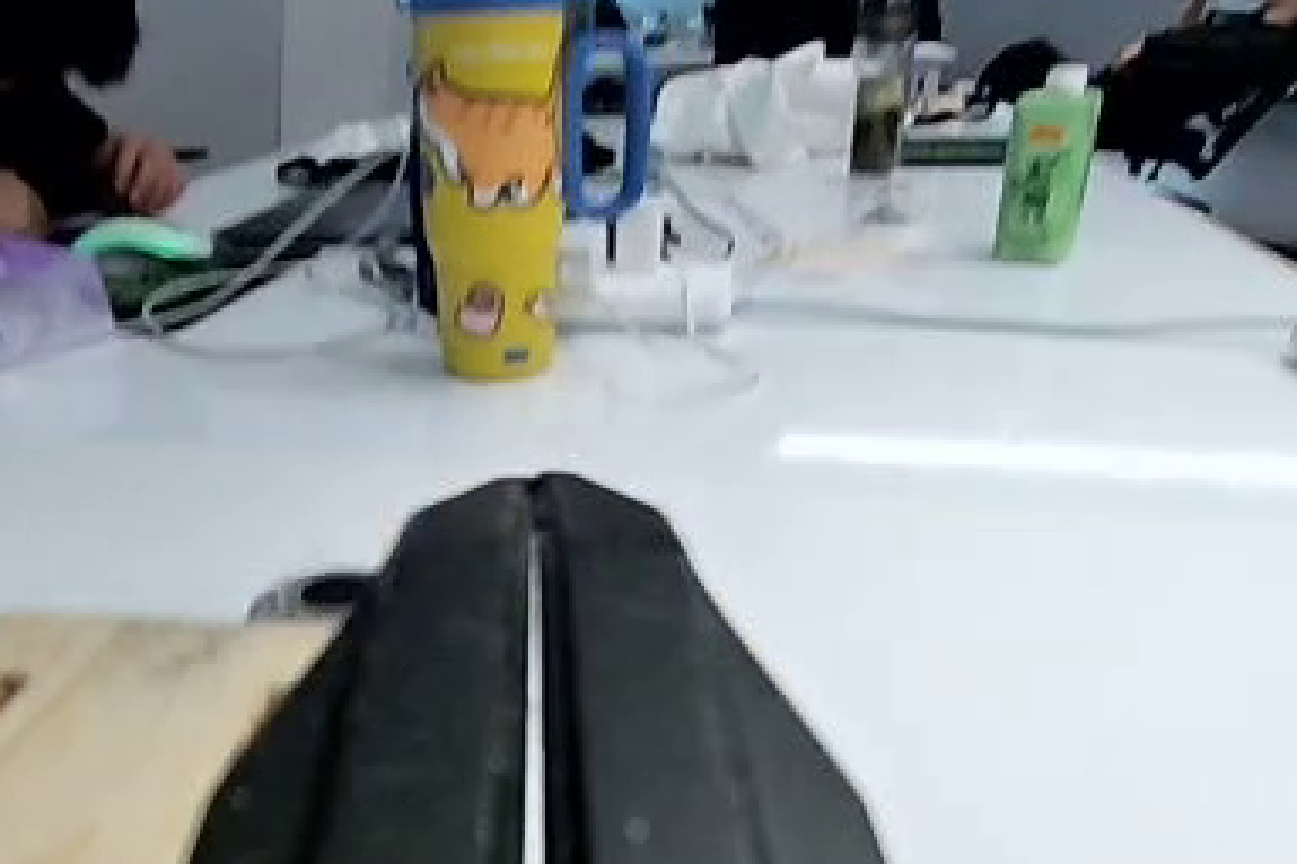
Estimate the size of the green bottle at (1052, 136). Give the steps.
Actual size ≈ 14.0 cm
Edge pixels: (1034, 257), (1064, 66)
Size in pixels = √((1064 − 1034)² + (257 − 66)²) = 193 px
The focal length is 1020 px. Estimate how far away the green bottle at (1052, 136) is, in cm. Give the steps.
Distance from the camera = focal length × actual size ÷ size in pixels = 1020 × 14.0 ÷ 193 = 74.0 cm
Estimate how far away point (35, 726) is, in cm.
28.7
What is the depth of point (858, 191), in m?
1.146
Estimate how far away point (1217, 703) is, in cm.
30.7
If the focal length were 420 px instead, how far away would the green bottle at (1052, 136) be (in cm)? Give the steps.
Distance from the camera = focal length × actual size ÷ size in pixels = 420 × 14.0 ÷ 193 = 30.5 cm
